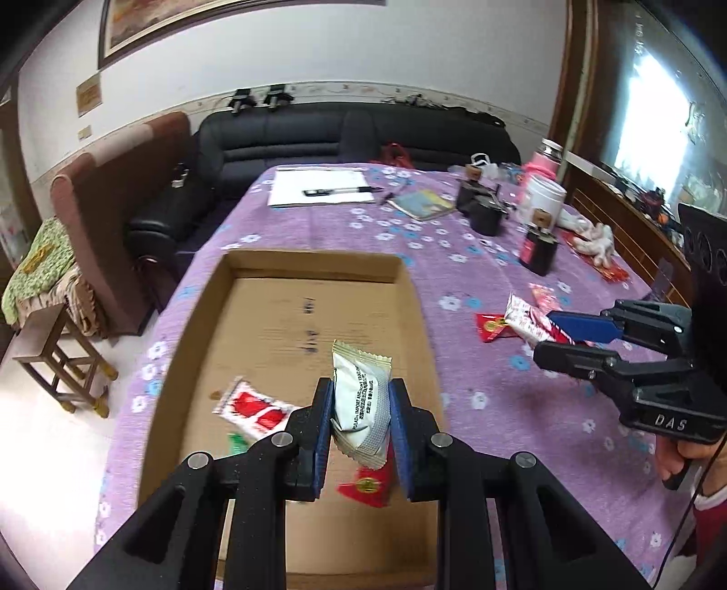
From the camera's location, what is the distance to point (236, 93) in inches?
42.09

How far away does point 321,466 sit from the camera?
0.255 ft

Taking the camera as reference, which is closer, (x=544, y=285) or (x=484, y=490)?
(x=484, y=490)

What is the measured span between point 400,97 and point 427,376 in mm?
1667

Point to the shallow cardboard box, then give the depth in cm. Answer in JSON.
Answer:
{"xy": [291, 327], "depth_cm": 26.8}

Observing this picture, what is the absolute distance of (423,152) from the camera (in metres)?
1.274

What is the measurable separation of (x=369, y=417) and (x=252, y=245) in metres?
0.317

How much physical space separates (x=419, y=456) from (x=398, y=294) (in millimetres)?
240

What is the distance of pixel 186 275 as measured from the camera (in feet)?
1.012

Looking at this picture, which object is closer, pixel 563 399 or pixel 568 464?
pixel 568 464

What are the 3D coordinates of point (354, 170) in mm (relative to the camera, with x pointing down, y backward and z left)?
(-326, -581, 11)

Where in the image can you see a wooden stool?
[59, 359]

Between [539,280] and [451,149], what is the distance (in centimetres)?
126.9

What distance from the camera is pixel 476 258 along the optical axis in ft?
1.238

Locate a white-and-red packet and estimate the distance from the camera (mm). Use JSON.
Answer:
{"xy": [255, 406], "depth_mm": 194}

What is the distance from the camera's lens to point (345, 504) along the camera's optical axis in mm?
162

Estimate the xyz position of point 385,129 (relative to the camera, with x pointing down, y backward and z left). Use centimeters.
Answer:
(-94.3, -120.1, -13.6)

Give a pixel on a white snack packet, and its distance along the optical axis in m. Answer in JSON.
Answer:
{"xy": [361, 404], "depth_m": 0.111}

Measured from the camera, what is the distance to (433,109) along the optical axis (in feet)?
3.998

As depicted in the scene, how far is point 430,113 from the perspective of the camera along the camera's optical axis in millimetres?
1198

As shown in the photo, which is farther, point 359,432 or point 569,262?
point 569,262
